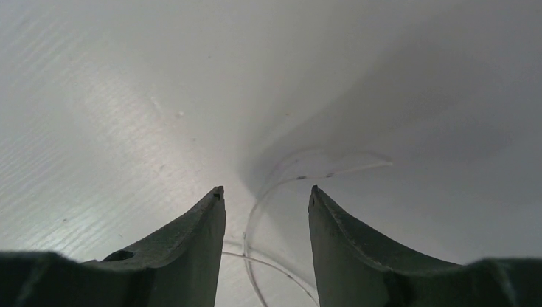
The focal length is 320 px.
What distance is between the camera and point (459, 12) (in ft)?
0.457

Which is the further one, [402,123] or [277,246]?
[277,246]

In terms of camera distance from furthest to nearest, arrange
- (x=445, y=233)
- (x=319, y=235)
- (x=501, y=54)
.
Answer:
(x=445, y=233), (x=501, y=54), (x=319, y=235)

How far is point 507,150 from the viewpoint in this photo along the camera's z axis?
0.150 m

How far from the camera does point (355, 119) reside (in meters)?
0.154

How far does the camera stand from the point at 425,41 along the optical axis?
0.470 ft

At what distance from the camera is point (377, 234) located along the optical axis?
9.2cm

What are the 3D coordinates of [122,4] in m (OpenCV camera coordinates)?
(-0.072, -0.072, 0.154)

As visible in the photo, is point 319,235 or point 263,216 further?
point 263,216

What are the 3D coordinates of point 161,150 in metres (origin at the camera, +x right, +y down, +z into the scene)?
(-0.058, -0.002, 0.168)

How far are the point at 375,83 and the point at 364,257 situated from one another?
0.100 metres

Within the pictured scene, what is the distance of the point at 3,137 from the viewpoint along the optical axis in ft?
0.579

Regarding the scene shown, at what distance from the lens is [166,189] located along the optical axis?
0.173 meters

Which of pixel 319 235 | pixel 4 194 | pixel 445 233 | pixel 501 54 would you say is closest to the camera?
pixel 319 235

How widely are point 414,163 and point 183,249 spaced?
122 mm

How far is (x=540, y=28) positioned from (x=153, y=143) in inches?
7.42

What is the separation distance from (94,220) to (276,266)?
108 millimetres

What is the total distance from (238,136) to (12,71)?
0.412 feet

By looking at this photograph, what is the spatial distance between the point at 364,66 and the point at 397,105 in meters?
0.024

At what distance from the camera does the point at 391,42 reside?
0.145 meters

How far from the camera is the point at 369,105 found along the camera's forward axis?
15.2 cm

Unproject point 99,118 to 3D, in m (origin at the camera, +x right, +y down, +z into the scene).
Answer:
(-0.091, -0.019, 0.168)
